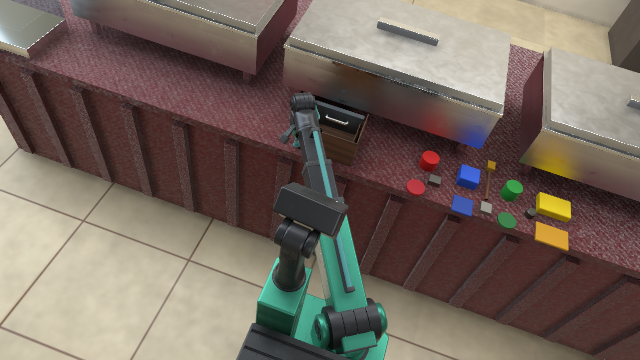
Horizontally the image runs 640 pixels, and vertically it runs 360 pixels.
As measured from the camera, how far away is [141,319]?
2168mm

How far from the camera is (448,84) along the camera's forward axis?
1.781 meters

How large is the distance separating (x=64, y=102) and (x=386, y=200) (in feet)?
5.114

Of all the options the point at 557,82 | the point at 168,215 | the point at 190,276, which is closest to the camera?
the point at 557,82

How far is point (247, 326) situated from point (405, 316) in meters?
0.788

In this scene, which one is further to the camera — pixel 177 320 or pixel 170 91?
pixel 177 320

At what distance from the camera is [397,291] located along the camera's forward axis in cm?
243.5

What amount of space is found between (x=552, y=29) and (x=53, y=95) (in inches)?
160.35

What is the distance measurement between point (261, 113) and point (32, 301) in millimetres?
1371

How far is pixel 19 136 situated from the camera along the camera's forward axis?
97.85 inches

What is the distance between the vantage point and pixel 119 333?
2.117m

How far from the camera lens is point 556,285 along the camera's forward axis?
2037 mm

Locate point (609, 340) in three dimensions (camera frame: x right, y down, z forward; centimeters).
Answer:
(137.5, 76.2, 221.9)

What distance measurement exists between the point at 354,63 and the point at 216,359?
1.428 m

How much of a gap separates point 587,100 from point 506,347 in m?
1.255

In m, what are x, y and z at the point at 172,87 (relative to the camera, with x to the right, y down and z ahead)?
(-0.647, -0.406, 2.048)

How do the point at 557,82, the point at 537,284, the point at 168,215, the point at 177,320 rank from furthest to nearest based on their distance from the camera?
the point at 168,215 → the point at 177,320 → the point at 537,284 → the point at 557,82

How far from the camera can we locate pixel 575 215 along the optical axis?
191.5 cm

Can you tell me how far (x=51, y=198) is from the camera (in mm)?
2490

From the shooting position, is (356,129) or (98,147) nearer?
(356,129)

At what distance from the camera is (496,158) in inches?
80.89

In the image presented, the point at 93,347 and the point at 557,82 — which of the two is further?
the point at 93,347

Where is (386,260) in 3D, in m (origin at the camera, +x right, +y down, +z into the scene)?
(0.330, 0.399, 2.316)
